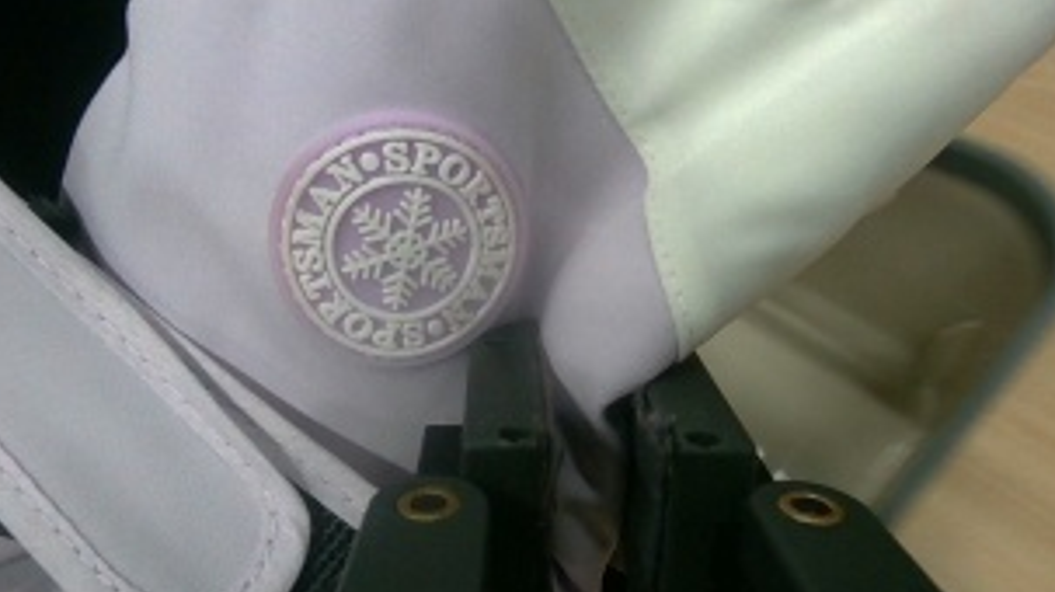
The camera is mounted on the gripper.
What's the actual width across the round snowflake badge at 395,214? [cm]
It's about 2.8 cm across.
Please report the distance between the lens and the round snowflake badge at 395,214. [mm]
The round snowflake badge at 395,214 sits about 87 mm away.
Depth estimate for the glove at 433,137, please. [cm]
8.5 cm, roughly.
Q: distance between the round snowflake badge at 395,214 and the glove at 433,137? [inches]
About 0.4 in, straight-line.
